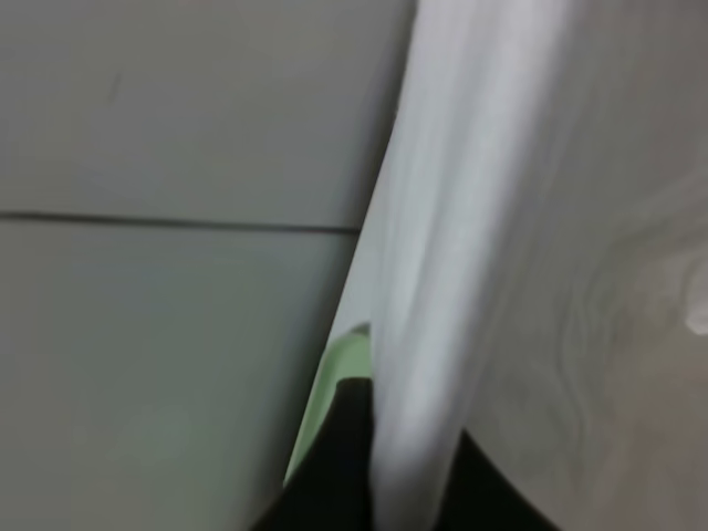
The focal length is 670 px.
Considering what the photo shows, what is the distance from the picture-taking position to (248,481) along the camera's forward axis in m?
0.49

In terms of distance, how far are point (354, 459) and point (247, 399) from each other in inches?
14.54

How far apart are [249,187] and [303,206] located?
4.6 centimetres

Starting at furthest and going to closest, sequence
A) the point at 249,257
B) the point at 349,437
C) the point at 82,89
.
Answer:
the point at 249,257 → the point at 82,89 → the point at 349,437

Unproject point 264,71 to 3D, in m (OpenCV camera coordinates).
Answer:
(-0.048, -0.101, 0.343)

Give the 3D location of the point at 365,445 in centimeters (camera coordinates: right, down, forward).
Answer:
(0.1, 2.6, 10.1)

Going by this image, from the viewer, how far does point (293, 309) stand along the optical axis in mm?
446

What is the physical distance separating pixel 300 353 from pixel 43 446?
176 millimetres

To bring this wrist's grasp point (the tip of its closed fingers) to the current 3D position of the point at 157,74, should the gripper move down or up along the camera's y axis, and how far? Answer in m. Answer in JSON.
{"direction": "up", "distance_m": 0.118}

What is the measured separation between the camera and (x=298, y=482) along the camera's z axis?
0.09m

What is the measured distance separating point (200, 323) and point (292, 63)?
15.5cm

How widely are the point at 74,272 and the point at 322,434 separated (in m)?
0.25

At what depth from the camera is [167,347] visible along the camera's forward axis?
379 millimetres

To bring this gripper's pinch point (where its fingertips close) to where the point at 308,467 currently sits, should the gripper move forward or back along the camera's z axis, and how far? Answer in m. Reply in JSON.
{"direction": "back", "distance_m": 0.031}

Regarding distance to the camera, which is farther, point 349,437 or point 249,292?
point 249,292

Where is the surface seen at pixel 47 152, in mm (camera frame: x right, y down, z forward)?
(-131, -49, 283)

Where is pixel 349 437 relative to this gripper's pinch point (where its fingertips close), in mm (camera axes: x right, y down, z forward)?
(-5, -5, -24)

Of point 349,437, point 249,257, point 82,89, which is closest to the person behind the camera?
point 349,437

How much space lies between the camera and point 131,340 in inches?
14.10

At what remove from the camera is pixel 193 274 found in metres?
0.37

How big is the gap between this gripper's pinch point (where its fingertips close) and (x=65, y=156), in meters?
0.22

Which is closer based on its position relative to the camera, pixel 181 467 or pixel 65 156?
pixel 65 156

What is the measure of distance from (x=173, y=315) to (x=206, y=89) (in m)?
0.13

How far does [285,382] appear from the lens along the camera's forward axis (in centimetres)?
47.4

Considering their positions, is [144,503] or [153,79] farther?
[144,503]

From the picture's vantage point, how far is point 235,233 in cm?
37.8

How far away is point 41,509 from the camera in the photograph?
364mm
